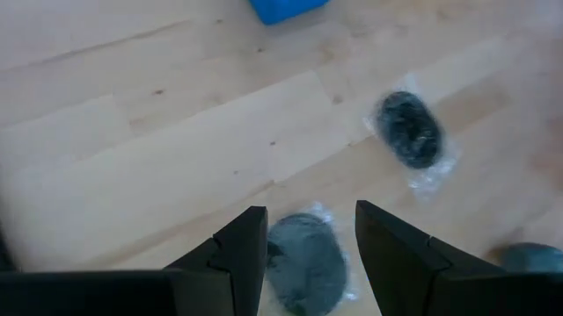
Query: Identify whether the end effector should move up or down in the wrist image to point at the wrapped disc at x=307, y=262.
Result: down
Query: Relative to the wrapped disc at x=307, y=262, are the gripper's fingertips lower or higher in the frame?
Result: higher
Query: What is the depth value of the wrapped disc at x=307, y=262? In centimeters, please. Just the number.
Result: 26.9
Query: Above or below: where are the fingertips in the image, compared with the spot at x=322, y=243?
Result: above
